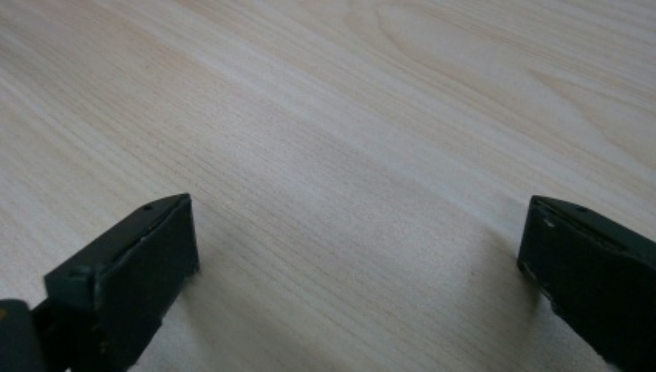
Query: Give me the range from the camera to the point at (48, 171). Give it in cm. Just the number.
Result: 11.0
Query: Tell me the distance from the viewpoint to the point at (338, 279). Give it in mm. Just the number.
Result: 95
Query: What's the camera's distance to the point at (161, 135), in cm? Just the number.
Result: 11.6
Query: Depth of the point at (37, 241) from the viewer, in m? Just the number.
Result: 0.100
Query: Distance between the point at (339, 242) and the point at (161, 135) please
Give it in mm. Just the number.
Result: 72
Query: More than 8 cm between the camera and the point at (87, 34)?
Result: Yes
